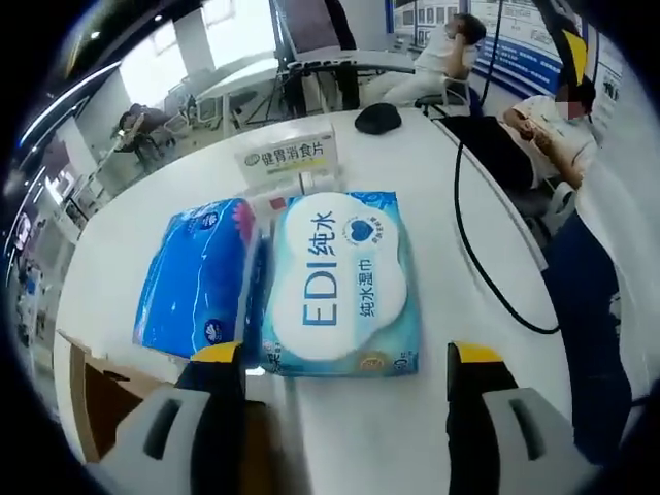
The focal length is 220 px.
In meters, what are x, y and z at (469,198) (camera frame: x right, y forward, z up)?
(0.153, 0.226, 0.063)

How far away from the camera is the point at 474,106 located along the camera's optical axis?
4.093ft

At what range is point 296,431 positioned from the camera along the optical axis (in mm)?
118

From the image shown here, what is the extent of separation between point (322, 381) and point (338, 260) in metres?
0.094

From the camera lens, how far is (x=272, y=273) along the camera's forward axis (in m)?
0.193

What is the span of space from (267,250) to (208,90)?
1.957 m

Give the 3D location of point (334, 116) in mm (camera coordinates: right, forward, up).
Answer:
(-16, 373, 266)

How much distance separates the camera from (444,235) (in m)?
0.201

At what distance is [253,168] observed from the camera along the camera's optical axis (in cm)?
22.5

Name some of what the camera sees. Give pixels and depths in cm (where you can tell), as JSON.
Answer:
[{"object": "black cable", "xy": [474, 258]}, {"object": "blue tissue pack", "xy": [200, 276], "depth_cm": 12.3}, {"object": "black mouse", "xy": [377, 119], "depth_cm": 30.8}, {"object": "small labelled carton", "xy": [289, 157], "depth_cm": 22.4}, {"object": "open brown shoe box", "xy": [93, 407]}, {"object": "white table", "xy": [438, 227], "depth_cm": 20.6}]

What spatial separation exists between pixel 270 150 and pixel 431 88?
1.385m

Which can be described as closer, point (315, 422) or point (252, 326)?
point (315, 422)

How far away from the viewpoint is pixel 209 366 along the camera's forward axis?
72 mm

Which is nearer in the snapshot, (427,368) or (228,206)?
(427,368)

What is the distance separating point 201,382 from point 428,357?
0.490 feet

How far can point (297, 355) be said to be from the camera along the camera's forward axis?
10.2 cm

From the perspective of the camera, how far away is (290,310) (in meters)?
0.112

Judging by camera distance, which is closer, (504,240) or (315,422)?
(315,422)
